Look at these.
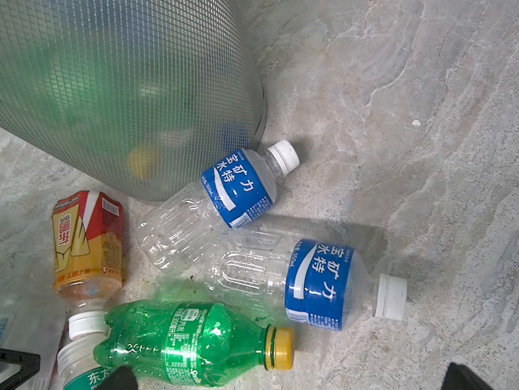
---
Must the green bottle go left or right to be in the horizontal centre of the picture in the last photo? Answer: right
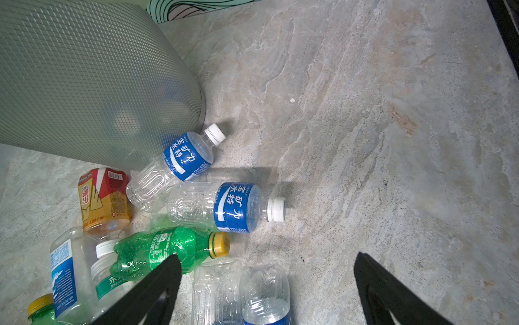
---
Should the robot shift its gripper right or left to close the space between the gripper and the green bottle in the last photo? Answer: left
